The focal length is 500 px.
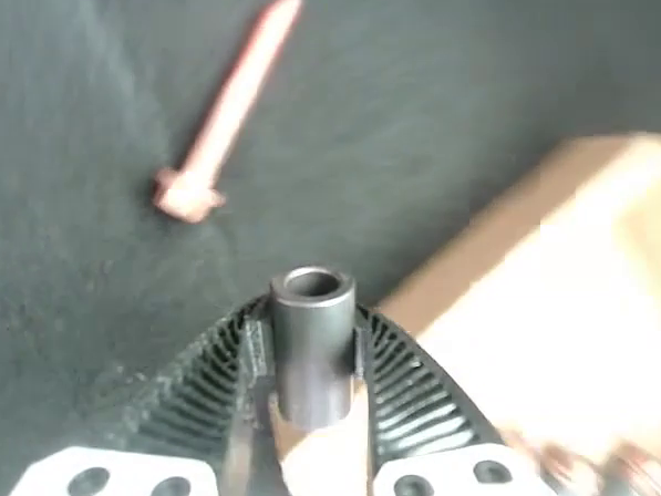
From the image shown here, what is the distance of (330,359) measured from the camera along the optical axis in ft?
0.392

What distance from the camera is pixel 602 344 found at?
234 mm

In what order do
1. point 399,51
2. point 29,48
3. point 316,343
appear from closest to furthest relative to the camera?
point 316,343
point 29,48
point 399,51

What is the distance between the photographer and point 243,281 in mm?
195

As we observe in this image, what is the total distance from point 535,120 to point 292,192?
0.112m

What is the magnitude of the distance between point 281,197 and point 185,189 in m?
0.040

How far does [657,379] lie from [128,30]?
0.275 m

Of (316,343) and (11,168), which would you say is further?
(11,168)

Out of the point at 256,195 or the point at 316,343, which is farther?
the point at 256,195

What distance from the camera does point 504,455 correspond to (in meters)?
0.082

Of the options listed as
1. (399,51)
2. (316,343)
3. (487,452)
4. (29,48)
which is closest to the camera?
(487,452)

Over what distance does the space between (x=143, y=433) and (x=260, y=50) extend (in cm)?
13.2

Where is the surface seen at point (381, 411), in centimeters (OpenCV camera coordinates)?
(0.9, 3.0, 9.5)

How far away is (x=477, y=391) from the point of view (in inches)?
8.65

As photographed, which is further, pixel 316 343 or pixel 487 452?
pixel 316 343

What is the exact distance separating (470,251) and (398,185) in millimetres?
40

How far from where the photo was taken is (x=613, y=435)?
0.244 meters

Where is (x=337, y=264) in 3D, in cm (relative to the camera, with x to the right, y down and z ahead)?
(0.3, 0.7, 20.4)

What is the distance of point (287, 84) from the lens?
18.8 cm

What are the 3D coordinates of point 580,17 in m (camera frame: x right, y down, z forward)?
(0.108, -0.100, 0.218)

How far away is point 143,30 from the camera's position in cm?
17.2

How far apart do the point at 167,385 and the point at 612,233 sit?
20.4 centimetres

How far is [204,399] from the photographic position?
9.4cm
